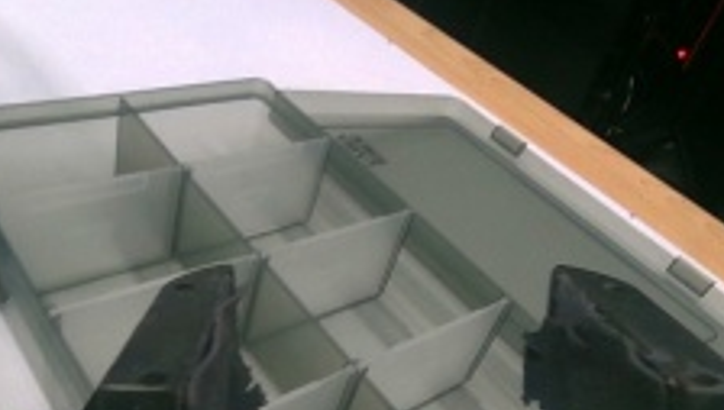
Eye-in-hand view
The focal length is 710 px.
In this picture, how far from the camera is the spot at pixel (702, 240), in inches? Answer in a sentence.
In camera coordinates, the spot at pixel (702, 240) has a depth of 16.5 in.

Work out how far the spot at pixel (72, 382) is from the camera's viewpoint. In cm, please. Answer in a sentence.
The spot at pixel (72, 382) sits 16.1 cm from the camera.

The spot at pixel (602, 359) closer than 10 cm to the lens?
Yes.

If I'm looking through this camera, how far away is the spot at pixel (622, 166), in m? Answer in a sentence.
The z-distance from the camera to the spot at pixel (622, 166) is 0.471 m.

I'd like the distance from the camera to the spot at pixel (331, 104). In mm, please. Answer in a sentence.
The z-distance from the camera to the spot at pixel (331, 104) is 340 mm.

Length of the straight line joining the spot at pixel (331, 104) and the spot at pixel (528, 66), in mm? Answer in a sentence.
The actual distance between the spot at pixel (331, 104) and the spot at pixel (528, 66) is close to 1277 mm.

